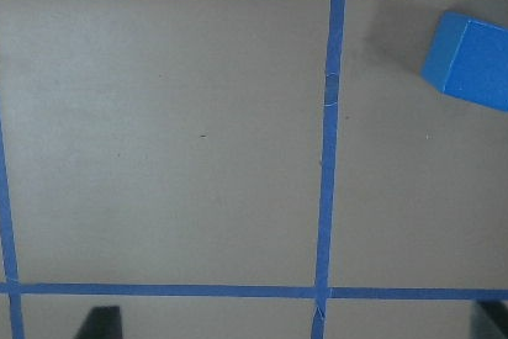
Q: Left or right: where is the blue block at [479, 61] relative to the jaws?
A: right
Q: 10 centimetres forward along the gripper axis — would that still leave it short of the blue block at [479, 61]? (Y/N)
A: Y
